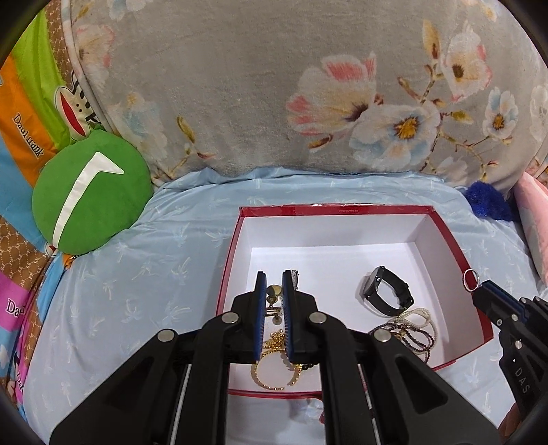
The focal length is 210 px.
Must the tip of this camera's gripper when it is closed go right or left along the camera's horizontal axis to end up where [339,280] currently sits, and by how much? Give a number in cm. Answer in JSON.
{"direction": "right", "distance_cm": 10.2}

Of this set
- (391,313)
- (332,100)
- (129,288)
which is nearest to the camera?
(391,313)

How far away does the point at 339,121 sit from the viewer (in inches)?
14.83

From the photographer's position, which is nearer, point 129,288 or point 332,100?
point 129,288

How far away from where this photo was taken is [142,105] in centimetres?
34.2

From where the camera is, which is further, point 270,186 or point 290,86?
point 270,186

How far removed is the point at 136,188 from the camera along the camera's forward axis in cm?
45.4

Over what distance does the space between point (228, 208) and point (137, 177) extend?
0.27 m

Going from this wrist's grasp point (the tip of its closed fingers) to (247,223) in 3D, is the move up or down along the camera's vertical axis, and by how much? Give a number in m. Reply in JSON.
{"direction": "up", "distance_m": 0.034}

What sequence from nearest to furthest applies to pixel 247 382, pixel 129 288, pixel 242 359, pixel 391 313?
1. pixel 242 359
2. pixel 247 382
3. pixel 391 313
4. pixel 129 288

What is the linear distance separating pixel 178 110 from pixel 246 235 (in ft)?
0.98

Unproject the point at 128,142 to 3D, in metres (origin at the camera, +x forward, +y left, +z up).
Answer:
(0.432, 0.386, 0.213)

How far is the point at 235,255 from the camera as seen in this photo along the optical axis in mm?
271

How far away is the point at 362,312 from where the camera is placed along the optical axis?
262mm

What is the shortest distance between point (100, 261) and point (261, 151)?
45.1 cm

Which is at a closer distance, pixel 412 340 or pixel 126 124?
pixel 412 340

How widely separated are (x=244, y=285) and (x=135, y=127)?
44.6cm

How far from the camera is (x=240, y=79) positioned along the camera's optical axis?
315 mm

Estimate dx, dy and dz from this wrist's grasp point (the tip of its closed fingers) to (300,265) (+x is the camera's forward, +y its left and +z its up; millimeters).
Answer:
(203, -44, -35)

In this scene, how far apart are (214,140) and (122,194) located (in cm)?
27.1

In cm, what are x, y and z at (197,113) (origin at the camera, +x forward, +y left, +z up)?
(36.8, 15.5, 22.3)

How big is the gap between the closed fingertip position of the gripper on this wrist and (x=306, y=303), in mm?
48

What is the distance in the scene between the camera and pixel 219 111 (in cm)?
36.8

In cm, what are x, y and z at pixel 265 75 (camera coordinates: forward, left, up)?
(30.9, 1.5, 26.1)

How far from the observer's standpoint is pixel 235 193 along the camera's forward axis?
0.47m

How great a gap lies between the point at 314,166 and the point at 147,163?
1.448ft

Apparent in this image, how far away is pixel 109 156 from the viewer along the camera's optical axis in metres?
0.39
